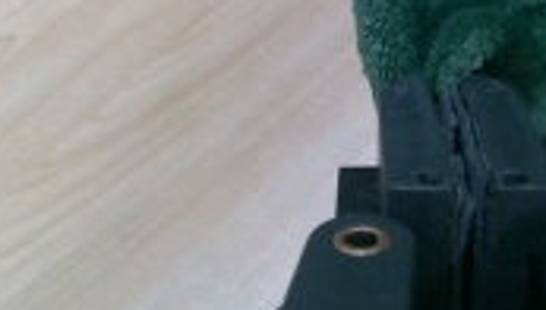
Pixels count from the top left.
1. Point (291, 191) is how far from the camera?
From where the picture was taken, point (291, 191) is about 218 mm away.
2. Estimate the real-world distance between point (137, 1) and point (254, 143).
Point (137, 1) and point (254, 143) sit about 75 mm from each other.
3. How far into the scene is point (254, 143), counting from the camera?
In camera coordinates, point (254, 143) has a depth of 227 mm.
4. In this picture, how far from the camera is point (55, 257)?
From the lens, point (55, 257) is about 225 mm away.
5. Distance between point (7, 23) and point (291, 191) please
Straight-line distance, point (7, 23) to point (291, 191): 128 mm.
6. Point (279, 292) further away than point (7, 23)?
no
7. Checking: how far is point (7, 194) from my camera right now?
The z-distance from the camera to point (7, 194) is 237 mm.
